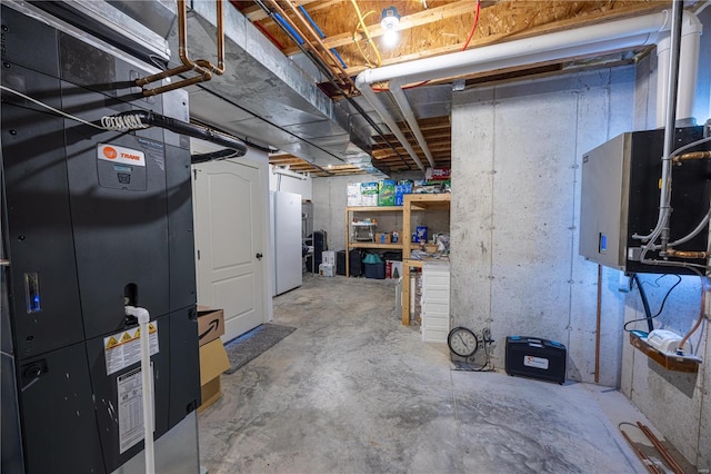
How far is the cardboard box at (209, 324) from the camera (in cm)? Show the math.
Edges: (202, 306), (202, 346)
True size ≈ 29.7 cm
Apparent size = 346 - 306 = 40 px
Focal length ≈ 280 px
Distance = focal length * true size / apparent size = 280 * 29.7 / 40 = 207.9 cm
